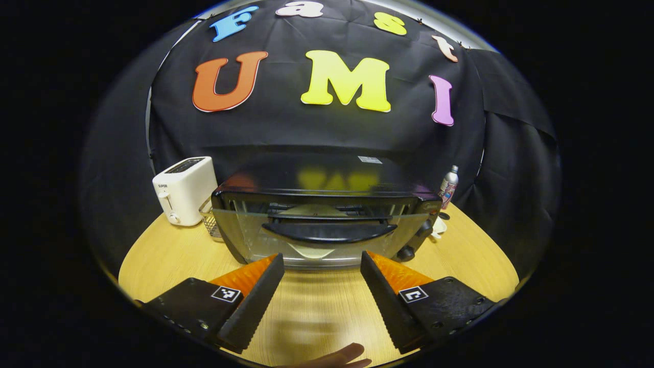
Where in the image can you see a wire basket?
(211, 222)

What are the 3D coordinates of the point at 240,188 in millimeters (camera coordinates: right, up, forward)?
(-101, -3, 178)

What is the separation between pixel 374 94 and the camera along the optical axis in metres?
0.47

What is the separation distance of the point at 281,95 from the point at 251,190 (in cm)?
43.0

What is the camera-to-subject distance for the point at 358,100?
47.6 centimetres

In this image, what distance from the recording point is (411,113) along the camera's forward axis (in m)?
0.50

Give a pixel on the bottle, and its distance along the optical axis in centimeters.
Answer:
(448, 186), 43.5 centimeters

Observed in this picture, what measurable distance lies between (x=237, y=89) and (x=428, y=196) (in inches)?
24.31

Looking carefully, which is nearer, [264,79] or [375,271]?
[375,271]

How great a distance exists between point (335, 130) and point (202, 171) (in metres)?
0.43

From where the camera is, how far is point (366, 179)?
0.23 meters

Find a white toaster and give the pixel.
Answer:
[184, 189]

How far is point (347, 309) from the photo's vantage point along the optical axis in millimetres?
189

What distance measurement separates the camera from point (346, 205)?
18.5 centimetres

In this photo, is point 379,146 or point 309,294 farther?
point 379,146

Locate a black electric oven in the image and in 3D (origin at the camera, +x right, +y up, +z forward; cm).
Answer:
[327,176], at (0.4, 1.7, 23.6)

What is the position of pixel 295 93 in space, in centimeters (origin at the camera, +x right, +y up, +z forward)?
(-9.6, 34.1, 44.1)

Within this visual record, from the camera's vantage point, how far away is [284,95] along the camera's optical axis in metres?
0.44

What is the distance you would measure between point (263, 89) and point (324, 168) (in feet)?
1.34

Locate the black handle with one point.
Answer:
(329, 232)

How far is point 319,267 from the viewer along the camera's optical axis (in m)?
0.25

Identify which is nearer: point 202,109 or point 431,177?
point 202,109
